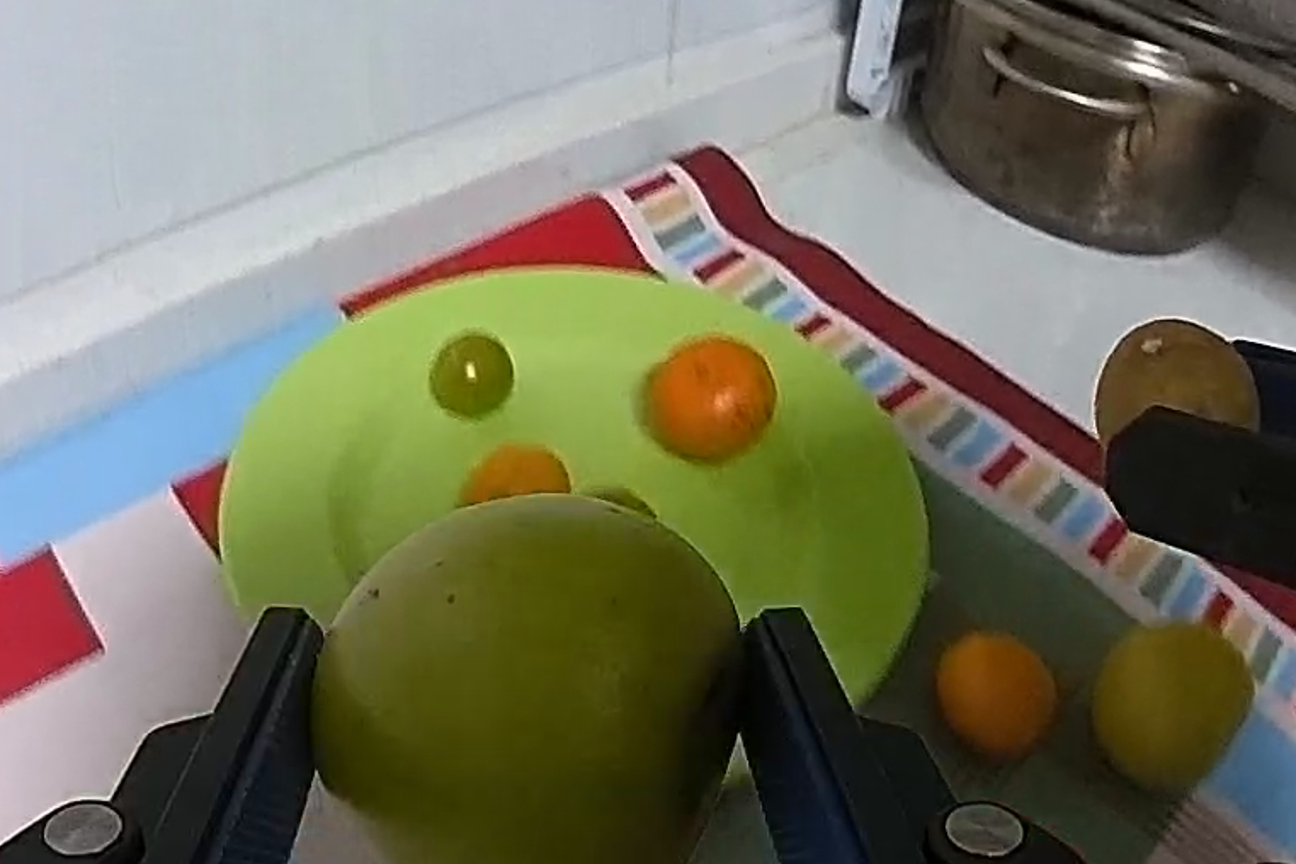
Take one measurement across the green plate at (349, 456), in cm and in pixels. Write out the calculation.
True span ≈ 22.3 cm
Edges: (251, 414), (924, 514)
Apparent span = √((924 − 251)² + (514 − 414)²) = 680 px
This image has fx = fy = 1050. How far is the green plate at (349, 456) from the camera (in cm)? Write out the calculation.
Depth = focal length × true span ÷ apparent span = 1050 × 22.3 ÷ 680 = 34.4 cm
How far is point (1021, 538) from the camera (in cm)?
33.0
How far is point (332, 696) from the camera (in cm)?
10.1
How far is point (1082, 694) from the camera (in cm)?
28.0
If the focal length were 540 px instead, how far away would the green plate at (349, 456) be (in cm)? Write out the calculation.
Depth = focal length × true span ÷ apparent span = 540 × 22.3 ÷ 680 = 17.7 cm
